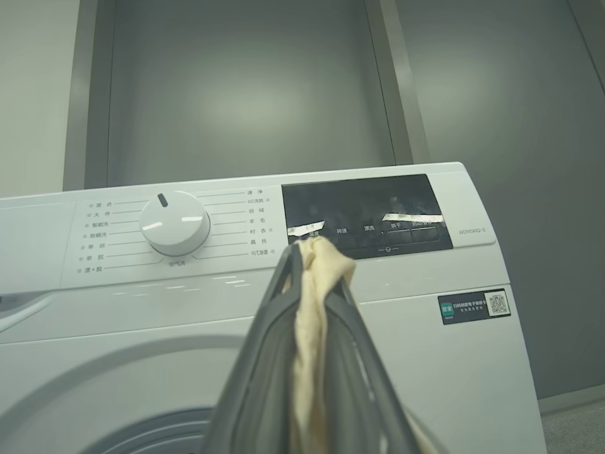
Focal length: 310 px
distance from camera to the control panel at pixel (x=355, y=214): 25.8 cm
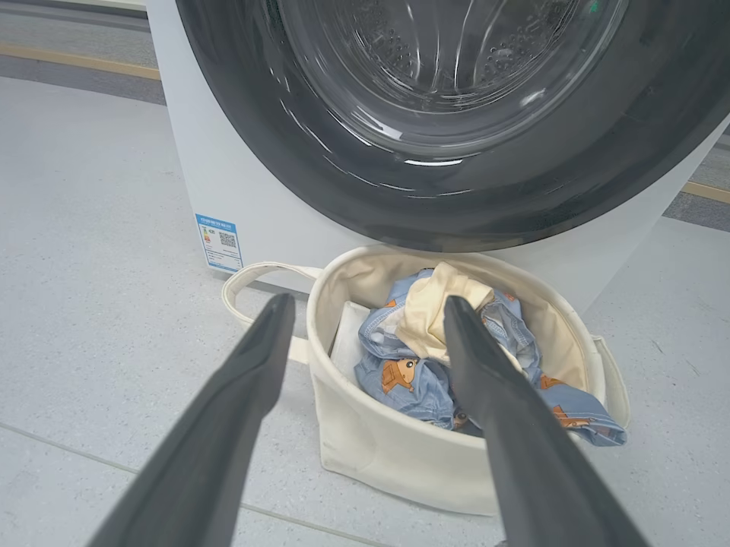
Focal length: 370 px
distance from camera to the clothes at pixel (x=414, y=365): 37.6 cm
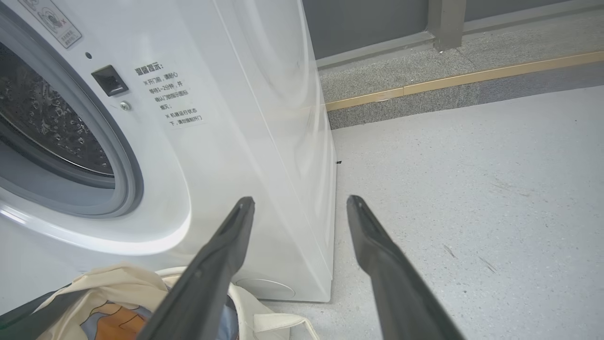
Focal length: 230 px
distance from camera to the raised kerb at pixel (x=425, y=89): 76.2 cm
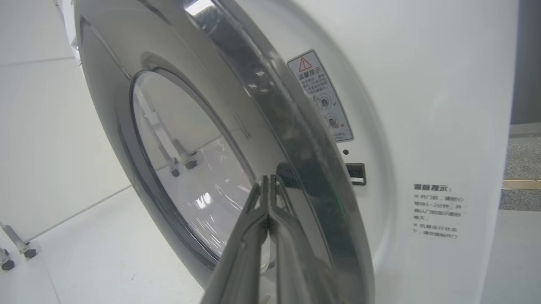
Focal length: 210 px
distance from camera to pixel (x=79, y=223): 151.0 cm
